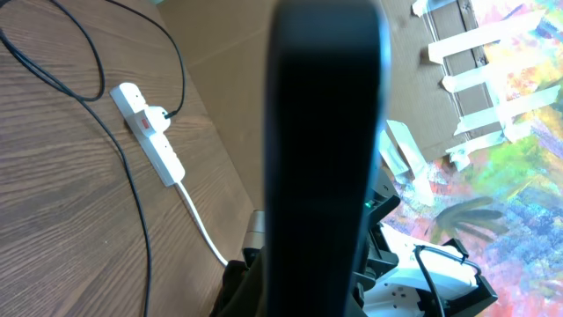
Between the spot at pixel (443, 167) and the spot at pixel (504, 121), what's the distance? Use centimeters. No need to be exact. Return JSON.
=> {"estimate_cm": 23}
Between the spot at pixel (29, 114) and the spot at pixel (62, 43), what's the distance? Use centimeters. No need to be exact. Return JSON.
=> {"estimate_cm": 17}
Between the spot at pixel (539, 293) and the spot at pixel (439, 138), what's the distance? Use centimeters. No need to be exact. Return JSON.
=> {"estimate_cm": 68}
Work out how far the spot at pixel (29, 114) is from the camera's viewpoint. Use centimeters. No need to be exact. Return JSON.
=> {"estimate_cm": 34}
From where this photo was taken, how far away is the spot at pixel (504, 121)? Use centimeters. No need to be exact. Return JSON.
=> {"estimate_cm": 88}
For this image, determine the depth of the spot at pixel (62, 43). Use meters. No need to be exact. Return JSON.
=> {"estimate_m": 0.44}
